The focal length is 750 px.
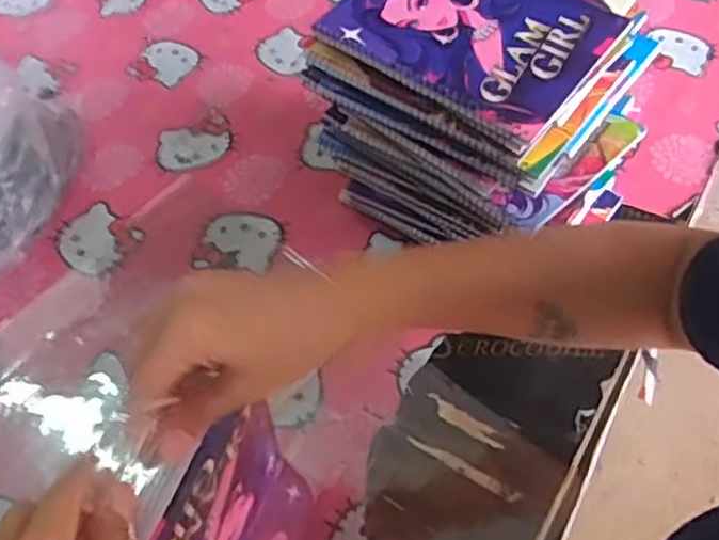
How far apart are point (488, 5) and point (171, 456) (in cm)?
39.5

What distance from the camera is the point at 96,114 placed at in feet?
2.81

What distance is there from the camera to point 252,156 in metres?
0.80

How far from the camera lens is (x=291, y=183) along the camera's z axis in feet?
2.54

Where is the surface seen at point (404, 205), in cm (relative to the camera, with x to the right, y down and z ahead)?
(4.1, -6.0, 66.0)

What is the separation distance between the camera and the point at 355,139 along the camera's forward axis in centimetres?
62.0

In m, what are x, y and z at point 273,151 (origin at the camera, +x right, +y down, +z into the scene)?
(-0.092, -0.132, 0.801)

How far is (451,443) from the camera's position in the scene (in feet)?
2.04

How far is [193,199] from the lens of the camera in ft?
2.55

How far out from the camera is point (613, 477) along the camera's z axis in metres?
1.50

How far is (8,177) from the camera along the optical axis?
0.71m

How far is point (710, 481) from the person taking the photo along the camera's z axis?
1.46 metres

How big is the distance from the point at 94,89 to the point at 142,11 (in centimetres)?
14.9

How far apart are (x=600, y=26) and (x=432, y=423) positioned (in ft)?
1.12

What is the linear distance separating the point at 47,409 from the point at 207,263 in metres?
0.18

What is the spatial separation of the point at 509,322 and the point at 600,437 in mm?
239

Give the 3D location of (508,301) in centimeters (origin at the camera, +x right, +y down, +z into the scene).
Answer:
(8.5, 1.6, 42.4)
